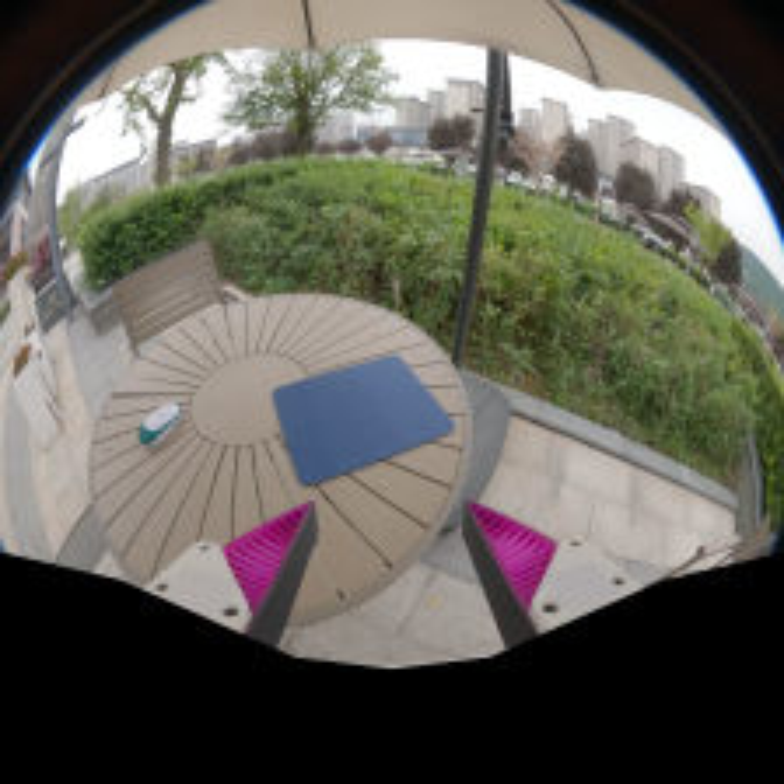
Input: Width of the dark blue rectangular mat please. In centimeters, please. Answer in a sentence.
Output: That'd be about 25.1 cm.
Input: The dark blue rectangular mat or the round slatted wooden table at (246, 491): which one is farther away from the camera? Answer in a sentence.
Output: I'd go with the dark blue rectangular mat.
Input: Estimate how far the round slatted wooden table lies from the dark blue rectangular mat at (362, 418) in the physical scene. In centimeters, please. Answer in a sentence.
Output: I'd say 21.2 cm.
